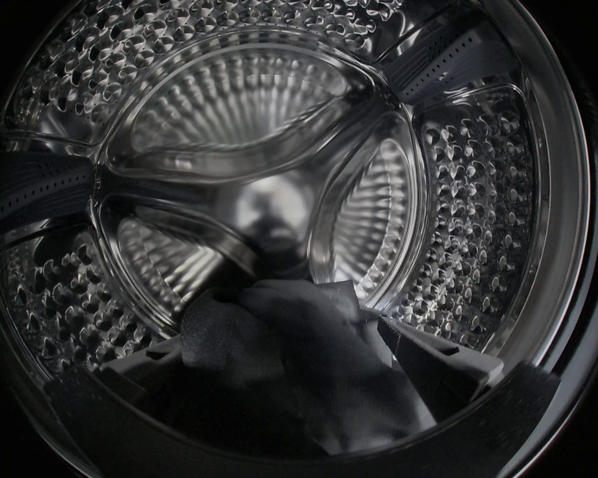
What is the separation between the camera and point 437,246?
0.207 metres

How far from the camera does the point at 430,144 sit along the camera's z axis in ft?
0.593

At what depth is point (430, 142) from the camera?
0.180 m

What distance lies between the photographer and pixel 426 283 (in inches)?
8.31

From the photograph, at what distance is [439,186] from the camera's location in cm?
19.3

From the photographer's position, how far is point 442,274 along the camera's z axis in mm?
190

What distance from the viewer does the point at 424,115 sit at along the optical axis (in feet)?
0.543

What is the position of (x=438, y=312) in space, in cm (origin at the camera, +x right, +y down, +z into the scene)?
(20.5, 10.7, 17.6)

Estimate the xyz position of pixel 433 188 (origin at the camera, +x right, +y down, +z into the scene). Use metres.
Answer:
(0.213, -0.080, 0.203)

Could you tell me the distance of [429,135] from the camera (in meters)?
0.175

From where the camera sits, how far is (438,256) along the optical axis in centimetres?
20.3
